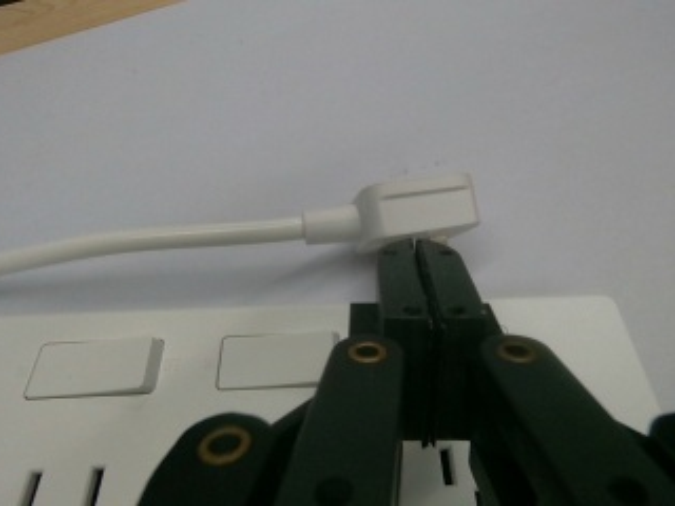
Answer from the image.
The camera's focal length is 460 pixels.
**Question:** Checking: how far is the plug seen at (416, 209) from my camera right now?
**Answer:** ~12.9 cm

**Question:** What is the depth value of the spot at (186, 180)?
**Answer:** ~18.1 cm

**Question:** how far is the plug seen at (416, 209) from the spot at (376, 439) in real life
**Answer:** ~8.4 cm

